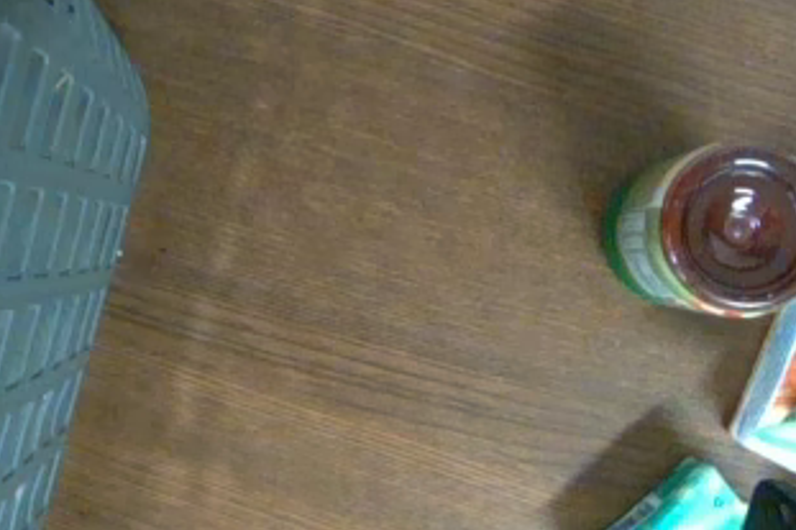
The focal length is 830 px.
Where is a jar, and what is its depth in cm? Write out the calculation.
Location: (740, 226)
Opposite edges: (707, 314), (735, 148)
Span in the image = √((735 - 707)² + (314 - 148)²) = 168 px
Real span ≈ 6.4 cm
Distance from the camera = focal length × real span / span in the image = 830 × 6.4 / 168 = 31.6 cm
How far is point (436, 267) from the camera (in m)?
0.398
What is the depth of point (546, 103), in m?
0.398
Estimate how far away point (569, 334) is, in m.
0.393
